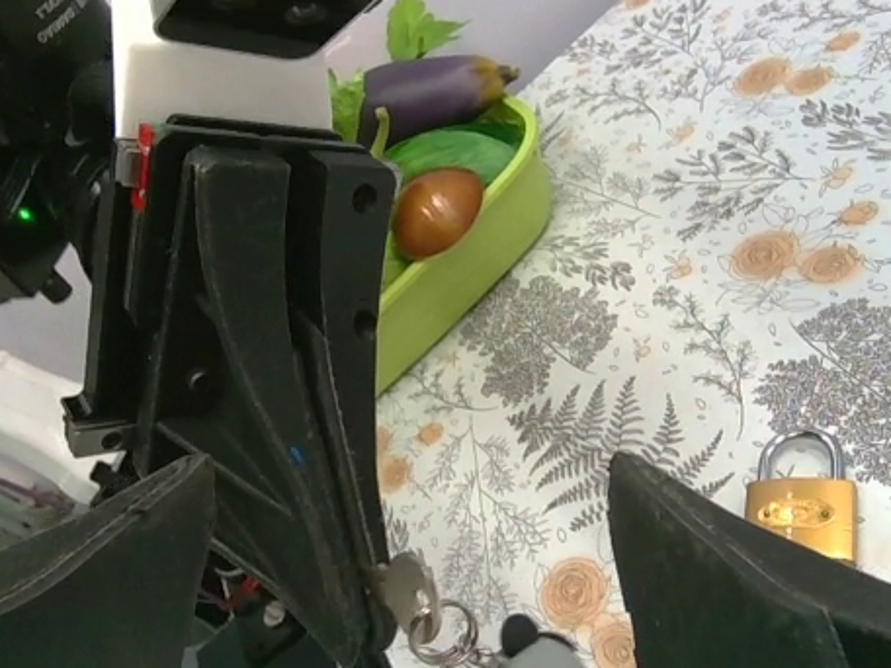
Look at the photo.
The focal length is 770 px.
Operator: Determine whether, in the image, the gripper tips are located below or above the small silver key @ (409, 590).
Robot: The gripper tips appear above the small silver key @ (409, 590) in the image.
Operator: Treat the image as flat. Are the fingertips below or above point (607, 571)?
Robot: The fingertips appear above point (607, 571) in the image.
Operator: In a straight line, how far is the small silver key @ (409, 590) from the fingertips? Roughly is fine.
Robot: My estimate: 4 centimeters.
